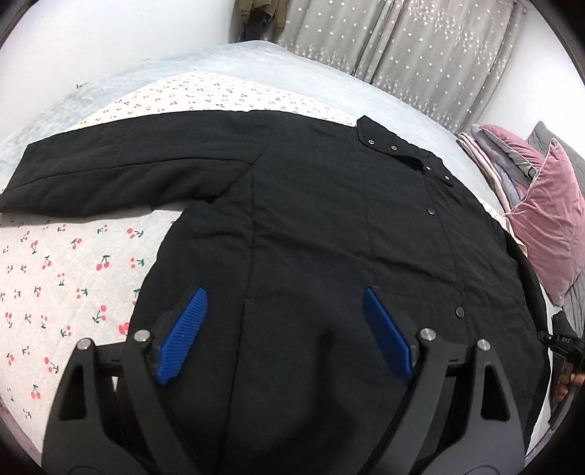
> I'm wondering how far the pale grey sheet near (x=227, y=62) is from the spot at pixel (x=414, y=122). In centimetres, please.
approx. 72.0 centimetres
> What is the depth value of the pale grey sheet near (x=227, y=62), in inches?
approx. 21.7 inches
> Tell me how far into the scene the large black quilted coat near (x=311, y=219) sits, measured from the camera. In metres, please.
approx. 0.186 metres
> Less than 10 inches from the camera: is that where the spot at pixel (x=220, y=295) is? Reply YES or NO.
YES
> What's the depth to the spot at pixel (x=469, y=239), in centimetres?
approx. 24.4 centimetres
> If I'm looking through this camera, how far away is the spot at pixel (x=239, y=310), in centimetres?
approx. 12.8 centimetres
